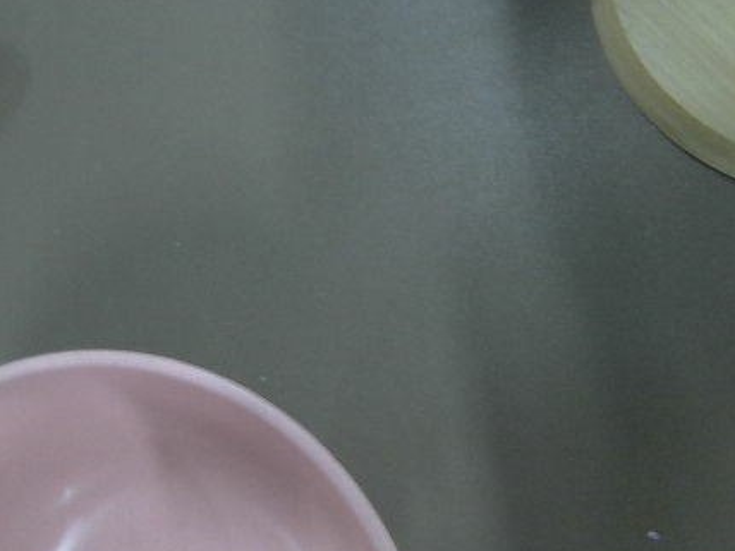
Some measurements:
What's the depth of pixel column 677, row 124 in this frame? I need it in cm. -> roughly 24.2cm
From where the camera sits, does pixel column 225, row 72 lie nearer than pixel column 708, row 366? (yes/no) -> no
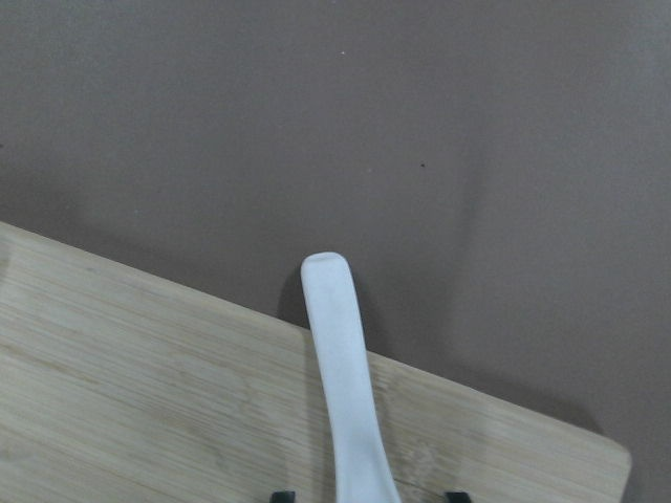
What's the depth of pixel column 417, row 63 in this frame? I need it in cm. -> roughly 18.5cm
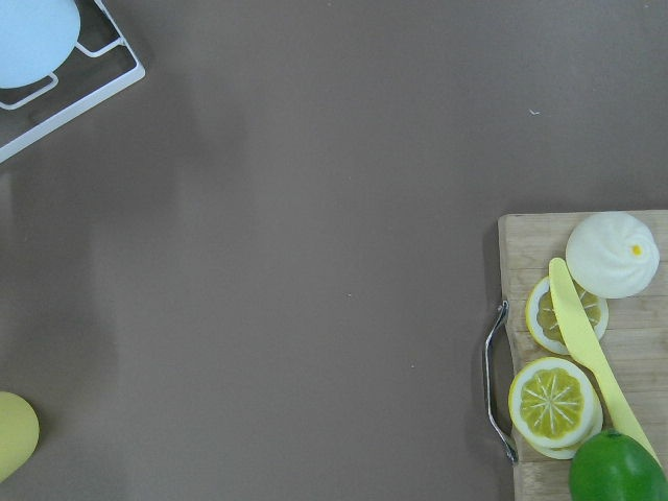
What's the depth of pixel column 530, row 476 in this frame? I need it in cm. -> roughly 33.8cm
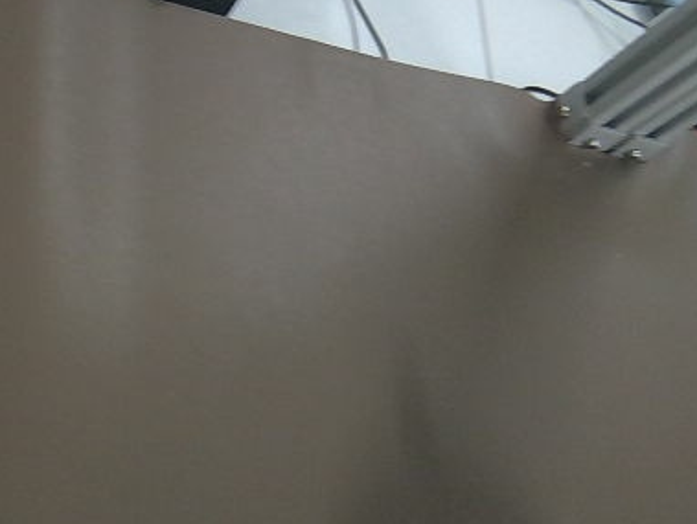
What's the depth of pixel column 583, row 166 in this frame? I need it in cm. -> roughly 54.0cm
